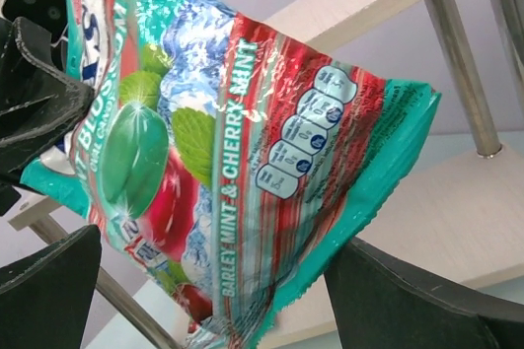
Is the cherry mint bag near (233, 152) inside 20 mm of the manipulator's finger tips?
No
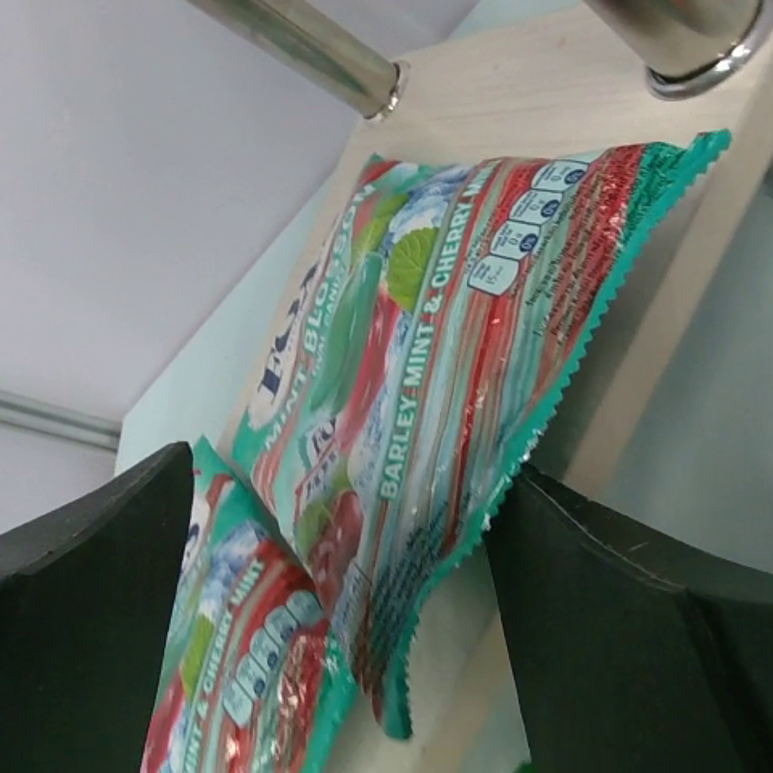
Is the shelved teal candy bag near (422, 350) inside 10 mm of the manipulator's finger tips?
No
